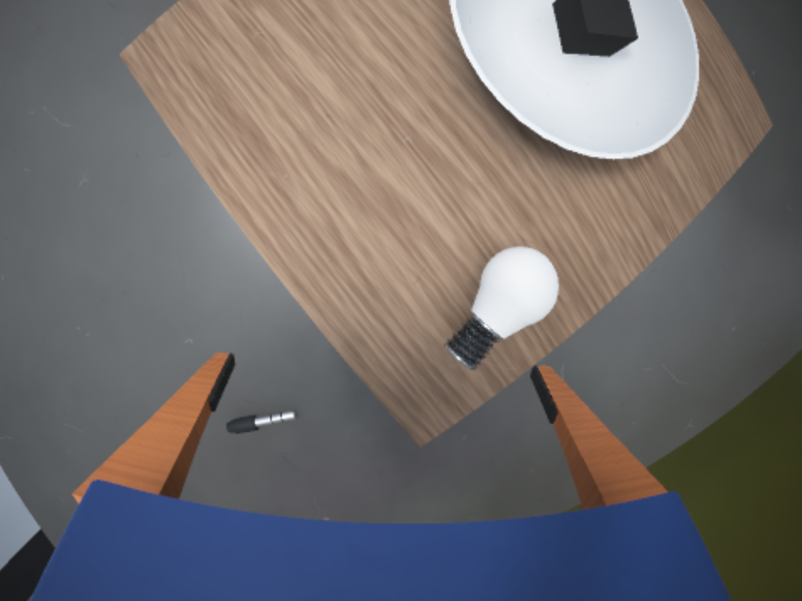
To line up with the bowl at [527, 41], the gripper must shift right.
Measured at the fingertips, my distance to the bulb is 114 millimeters.
The in-plane displacement between the gripper axis and the plug at [255, 421] amounts to 85 millimeters to the left and 123 millimeters down.
Measured sideways from the fingers, the position of the block is 128 millimeters to the right.
The left/right displacement of the spot at [314, 439] relative to the tool tip is 46 millimeters to the left.
In the photo, the spot at [53, 215] is found to the left of the gripper.
The left/right displacement of the spot at [512, 120] relative to the tool tip is 83 millimeters to the right.
Per the wrist feed, pointing the jaws at the block needs a move up.
